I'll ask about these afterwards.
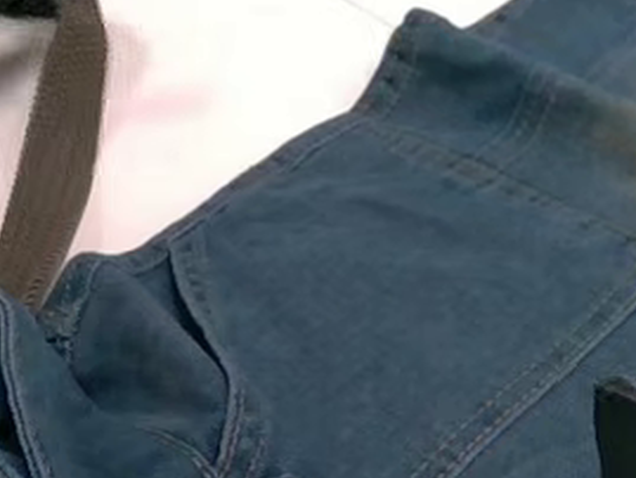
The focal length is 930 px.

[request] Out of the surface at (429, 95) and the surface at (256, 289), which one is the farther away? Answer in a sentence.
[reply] Measured from the camera, the farther of the surface at (429, 95) and the surface at (256, 289) is the surface at (429, 95).
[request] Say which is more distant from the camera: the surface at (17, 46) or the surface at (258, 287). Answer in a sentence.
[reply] In this photo, of the surface at (17, 46) and the surface at (258, 287), the more distant one is the surface at (17, 46).
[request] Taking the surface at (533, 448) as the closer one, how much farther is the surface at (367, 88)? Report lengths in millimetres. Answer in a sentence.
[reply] The extra depth of the surface at (367, 88) over the surface at (533, 448) is 164 millimeters.
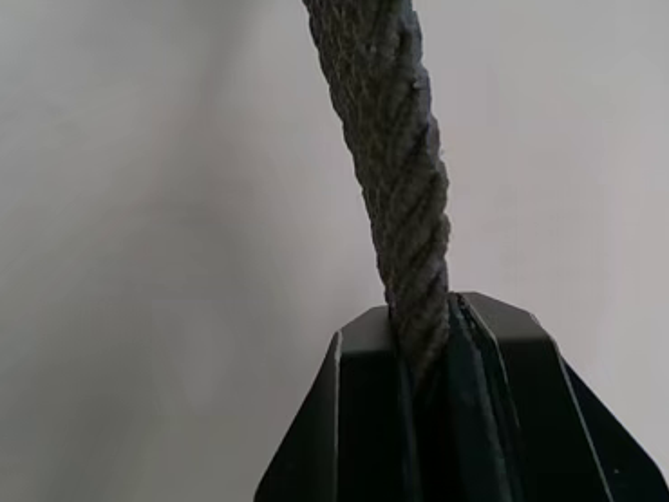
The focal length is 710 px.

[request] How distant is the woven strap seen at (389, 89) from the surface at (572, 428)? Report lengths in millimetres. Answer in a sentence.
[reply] The segment joining the surface at (572, 428) and the woven strap seen at (389, 89) has a length of 37 millimeters.
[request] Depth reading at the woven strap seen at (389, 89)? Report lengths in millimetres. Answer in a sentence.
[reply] The woven strap seen at (389, 89) appears at a camera distance of 70 millimeters.
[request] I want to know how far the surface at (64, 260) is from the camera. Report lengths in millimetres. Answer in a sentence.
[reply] The surface at (64, 260) has a depth from the camera of 158 millimeters.
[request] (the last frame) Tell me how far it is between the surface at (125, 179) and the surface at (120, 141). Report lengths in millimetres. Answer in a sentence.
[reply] Going straight from the surface at (125, 179) to the surface at (120, 141) covers 9 millimeters.
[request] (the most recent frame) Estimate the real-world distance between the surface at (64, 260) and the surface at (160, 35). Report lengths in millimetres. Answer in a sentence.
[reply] The 3D distance between the surface at (64, 260) and the surface at (160, 35) comes to 59 millimeters.
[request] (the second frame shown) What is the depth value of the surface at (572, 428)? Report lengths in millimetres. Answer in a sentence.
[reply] The distance between the lens and the surface at (572, 428) is 62 millimeters.
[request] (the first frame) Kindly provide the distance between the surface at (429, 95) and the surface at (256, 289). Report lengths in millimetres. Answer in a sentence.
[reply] The segment joining the surface at (429, 95) and the surface at (256, 289) has a length of 149 millimeters.
